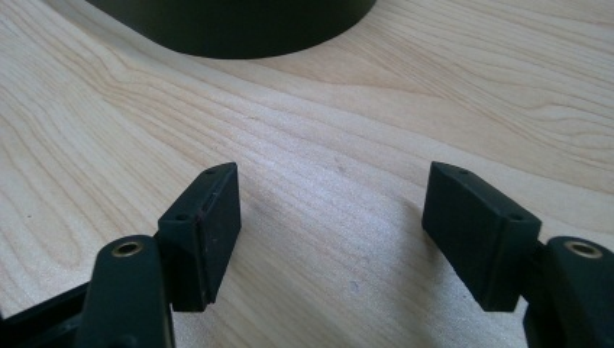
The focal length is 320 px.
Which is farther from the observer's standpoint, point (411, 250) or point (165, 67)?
point (165, 67)

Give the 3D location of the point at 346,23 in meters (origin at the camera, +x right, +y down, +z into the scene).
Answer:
(0.019, -0.070, 0.145)

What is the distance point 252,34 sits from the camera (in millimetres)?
130

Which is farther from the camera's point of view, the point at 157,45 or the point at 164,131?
the point at 157,45

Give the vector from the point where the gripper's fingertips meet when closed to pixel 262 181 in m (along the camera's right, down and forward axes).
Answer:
(-0.024, -0.006, 0.000)

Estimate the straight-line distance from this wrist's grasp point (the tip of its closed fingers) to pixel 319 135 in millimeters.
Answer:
26

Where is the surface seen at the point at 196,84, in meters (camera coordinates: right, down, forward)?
(-0.047, -0.039, 0.135)

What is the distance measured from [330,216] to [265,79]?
6.8 cm

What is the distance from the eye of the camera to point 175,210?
0.06 metres

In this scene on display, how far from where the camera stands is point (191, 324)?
9.1 cm

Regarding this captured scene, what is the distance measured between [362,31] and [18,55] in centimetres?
16.1

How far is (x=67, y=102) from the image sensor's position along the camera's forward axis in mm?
131

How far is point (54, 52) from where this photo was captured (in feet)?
0.48

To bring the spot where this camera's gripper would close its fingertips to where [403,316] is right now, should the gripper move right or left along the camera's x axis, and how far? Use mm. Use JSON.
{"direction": "right", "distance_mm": 20}

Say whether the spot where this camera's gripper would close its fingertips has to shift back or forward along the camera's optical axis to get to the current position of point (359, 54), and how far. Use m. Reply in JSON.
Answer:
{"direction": "forward", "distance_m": 0.030}

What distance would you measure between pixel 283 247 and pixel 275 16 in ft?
0.29

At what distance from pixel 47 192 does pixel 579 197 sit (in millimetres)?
188

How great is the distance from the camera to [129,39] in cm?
14.9

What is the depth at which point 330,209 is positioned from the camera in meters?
0.11

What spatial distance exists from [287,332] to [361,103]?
0.09 m

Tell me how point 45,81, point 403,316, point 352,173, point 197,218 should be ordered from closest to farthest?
1. point 197,218
2. point 403,316
3. point 352,173
4. point 45,81

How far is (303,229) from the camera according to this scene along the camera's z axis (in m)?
0.10

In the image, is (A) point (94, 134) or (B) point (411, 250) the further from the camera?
(A) point (94, 134)

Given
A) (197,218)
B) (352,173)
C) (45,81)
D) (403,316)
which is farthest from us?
(45,81)

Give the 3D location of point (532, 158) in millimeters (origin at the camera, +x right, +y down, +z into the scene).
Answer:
(84, -6, 116)

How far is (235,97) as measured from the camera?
5.16 inches

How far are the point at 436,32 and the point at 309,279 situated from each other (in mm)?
129
